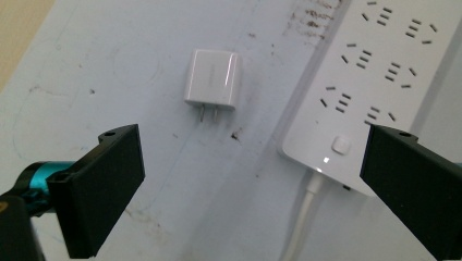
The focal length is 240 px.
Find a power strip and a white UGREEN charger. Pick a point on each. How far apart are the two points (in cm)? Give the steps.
Power strip: at (369, 83), depth ~ 19.3 cm
White UGREEN charger: at (214, 76), depth ~ 20.7 cm
Difference in the image plane ~ 13.0 cm
Depth difference = 20.7 - 19.3 = 1.4 cm
Distance = sqrt(difference in the image plane**2 + depth difference**2) = sqrt(13.0**2 + 1.4**2) = 13.1 cm
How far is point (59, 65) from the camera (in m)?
0.249
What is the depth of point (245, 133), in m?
0.225
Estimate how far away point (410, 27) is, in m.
0.196
